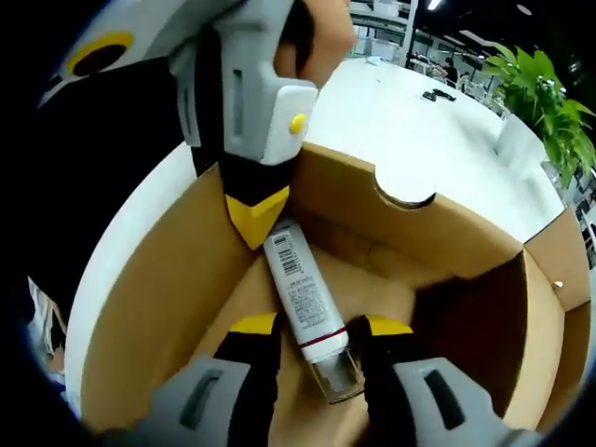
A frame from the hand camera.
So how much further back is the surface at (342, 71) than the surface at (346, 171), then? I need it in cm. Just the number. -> 45.9
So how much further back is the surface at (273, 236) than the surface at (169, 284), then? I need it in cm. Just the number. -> 5.9
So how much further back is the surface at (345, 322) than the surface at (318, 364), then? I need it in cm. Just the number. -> 3.5
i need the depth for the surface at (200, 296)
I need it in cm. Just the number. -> 9.6
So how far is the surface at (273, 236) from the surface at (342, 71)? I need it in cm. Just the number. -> 72.3
